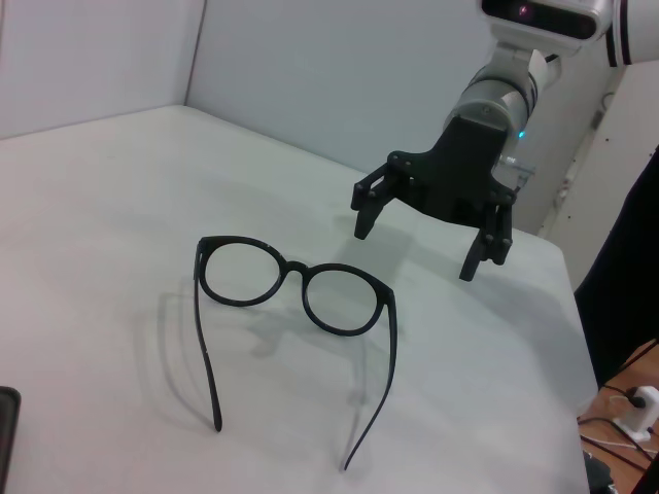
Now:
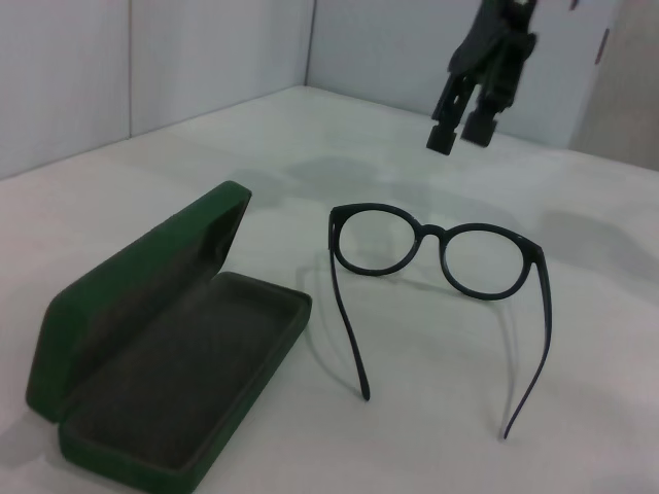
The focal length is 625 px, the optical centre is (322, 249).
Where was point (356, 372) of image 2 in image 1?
[211, 402]
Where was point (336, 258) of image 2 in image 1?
[200, 287]
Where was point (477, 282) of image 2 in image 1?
[334, 318]
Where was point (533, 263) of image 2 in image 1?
[385, 305]
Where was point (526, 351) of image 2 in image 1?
[372, 387]
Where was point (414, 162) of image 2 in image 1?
[286, 196]
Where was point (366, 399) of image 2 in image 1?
[217, 431]
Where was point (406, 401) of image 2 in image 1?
[256, 433]
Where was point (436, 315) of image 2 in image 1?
[293, 349]
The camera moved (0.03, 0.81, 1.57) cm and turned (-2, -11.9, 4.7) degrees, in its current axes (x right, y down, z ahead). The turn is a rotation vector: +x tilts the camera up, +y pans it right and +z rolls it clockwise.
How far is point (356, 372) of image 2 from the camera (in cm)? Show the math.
Match in image 1: (211, 402)
Lens distortion: small
With the camera's turn undone = (211, 402) rotated by (2, 11.9, -4.7) degrees = (354, 380)
Shift in y = 380 - 372 = 8 px, too small to triangulate
Depth by eye: about 35.4 cm
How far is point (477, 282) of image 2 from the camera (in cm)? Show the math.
Match in image 1: (334, 318)
Lens distortion: small
With the camera's turn undone = (334, 318) rotated by (2, 11.9, -4.7) degrees = (471, 291)
Shift in y = 291 - 282 = 9 px, too small to triangulate
Depth by eye: about 46.9 cm
